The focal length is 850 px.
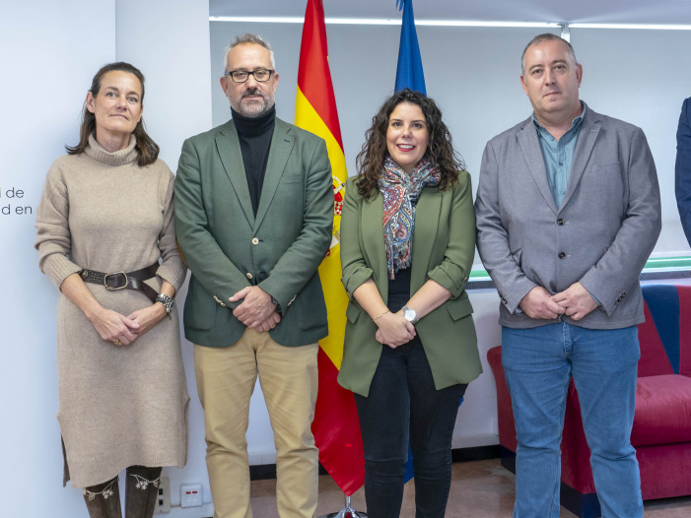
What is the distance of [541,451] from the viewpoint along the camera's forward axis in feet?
9.22

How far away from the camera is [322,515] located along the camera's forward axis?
3758 mm

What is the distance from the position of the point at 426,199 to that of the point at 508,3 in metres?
2.07

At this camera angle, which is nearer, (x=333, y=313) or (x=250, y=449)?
(x=333, y=313)

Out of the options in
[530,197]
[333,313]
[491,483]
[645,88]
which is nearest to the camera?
[530,197]

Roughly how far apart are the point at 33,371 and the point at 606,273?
6.78ft

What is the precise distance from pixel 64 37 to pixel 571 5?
2.64 metres

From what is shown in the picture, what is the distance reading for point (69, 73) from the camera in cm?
322

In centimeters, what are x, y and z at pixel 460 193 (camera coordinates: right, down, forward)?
(38, -22, 279)

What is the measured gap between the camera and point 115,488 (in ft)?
9.61

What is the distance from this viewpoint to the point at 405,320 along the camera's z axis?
266cm

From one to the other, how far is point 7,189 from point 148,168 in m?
0.54

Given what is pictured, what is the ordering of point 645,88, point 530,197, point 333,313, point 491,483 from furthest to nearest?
point 645,88 → point 491,483 → point 333,313 → point 530,197

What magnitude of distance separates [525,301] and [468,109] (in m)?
2.29

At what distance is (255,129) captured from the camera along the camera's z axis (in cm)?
299

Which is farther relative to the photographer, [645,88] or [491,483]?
[645,88]

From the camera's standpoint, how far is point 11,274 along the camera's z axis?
3108 millimetres

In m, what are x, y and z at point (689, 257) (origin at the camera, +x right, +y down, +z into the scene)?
(2.04, -0.01, 4.97)

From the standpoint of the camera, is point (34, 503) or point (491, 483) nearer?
point (34, 503)

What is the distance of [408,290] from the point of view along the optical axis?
2751 mm

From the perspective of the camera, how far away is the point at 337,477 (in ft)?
11.6

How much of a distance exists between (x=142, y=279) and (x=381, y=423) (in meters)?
0.96

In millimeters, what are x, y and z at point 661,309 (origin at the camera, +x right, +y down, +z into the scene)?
(1652, 265, 4372)
